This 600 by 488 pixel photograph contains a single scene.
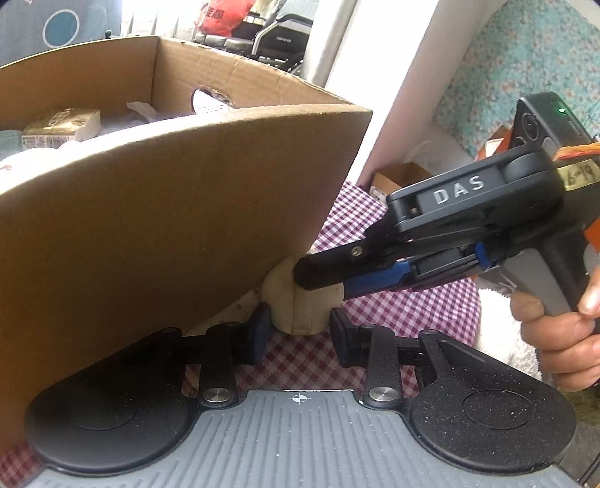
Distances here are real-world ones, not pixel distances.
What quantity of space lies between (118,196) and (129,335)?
6.2 centimetres

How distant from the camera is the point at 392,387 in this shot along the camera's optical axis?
64 millimetres

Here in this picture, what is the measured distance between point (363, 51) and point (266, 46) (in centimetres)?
40.2

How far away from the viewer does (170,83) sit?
0.775ft

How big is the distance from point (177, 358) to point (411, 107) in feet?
3.363

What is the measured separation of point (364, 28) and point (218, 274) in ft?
3.070

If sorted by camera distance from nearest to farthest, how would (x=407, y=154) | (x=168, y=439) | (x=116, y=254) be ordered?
(x=168, y=439) < (x=116, y=254) < (x=407, y=154)

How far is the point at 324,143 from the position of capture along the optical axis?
11.7 cm

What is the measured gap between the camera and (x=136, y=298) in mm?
82

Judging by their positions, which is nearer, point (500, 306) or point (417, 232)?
point (417, 232)

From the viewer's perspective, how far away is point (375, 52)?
0.697 meters

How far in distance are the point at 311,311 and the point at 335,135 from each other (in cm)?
8.4

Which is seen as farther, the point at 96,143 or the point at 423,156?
the point at 423,156

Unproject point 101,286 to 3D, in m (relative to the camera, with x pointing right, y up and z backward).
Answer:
(-0.057, -0.011, -0.065)

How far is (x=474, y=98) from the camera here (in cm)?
91.1

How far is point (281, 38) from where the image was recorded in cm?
88.6

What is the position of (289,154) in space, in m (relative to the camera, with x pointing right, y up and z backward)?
(-0.004, 0.035, -0.102)

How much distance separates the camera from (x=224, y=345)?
85 mm

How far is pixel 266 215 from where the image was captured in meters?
0.118

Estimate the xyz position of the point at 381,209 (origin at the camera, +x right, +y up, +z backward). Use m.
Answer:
(0.088, 0.042, -0.294)

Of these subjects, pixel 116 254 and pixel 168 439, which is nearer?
pixel 168 439

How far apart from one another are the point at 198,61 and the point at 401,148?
0.968m

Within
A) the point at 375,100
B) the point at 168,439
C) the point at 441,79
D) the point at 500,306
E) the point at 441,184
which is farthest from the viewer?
the point at 441,79
